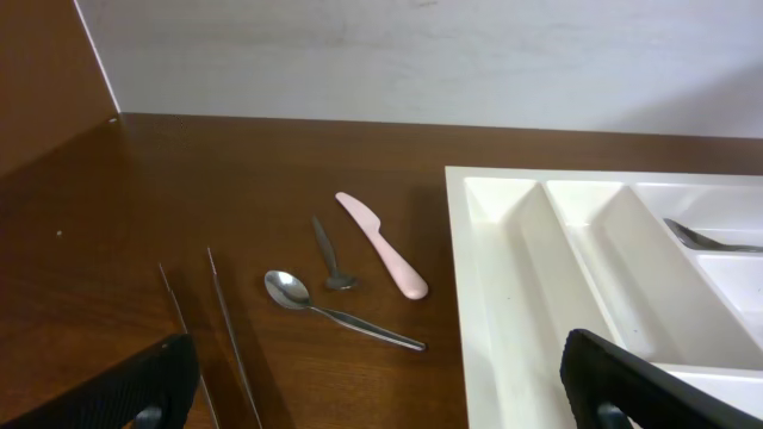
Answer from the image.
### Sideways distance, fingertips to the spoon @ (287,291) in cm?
Left 8.0 cm.

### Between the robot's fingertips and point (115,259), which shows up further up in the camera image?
Point (115,259).

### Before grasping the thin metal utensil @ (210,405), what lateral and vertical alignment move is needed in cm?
Left 11.1 cm / down 14.8 cm.

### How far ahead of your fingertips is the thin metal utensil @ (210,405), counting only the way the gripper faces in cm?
9.8 cm.

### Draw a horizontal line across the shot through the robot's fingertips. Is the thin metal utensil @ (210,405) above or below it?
Below.

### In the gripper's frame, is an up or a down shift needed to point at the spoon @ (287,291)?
Down.

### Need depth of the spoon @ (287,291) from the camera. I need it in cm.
32.7 cm.

